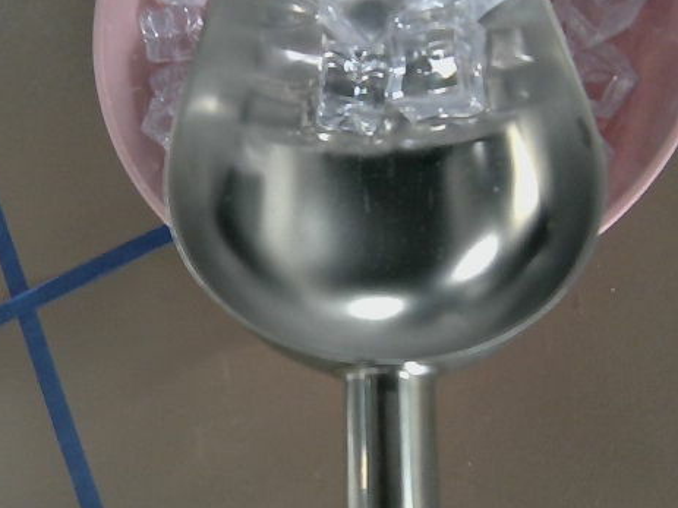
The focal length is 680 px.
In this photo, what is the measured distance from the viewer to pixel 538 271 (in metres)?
0.141

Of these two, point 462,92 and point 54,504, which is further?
point 54,504

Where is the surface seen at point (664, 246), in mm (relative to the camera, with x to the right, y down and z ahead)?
(137, -3, 287)

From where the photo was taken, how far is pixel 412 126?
146mm

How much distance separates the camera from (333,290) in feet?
0.442

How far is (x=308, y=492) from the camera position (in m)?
0.292

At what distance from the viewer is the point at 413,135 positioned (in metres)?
0.145

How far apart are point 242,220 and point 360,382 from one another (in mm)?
43

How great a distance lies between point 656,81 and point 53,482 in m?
0.298

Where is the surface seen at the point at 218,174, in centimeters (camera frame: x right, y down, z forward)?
(-2.6, -1.7, 14.5)

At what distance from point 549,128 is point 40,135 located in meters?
0.279

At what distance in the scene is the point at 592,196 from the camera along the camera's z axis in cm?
14.6

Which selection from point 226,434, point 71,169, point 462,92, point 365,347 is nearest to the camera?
point 365,347

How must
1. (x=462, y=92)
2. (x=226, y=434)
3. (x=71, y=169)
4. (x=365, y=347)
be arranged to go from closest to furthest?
(x=365, y=347)
(x=462, y=92)
(x=226, y=434)
(x=71, y=169)

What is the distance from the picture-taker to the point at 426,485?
117 mm

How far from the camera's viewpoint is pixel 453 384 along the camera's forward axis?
11.42 inches

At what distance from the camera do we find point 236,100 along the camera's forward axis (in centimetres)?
14.8

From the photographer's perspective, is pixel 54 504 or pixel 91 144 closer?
pixel 54 504

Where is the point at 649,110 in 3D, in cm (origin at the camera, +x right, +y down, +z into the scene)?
(9.8, -4.6, 21.7)

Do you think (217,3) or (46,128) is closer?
(217,3)

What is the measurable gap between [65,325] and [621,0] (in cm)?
27.2

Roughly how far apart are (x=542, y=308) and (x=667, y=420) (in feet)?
0.553

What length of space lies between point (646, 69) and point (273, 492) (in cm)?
22.1
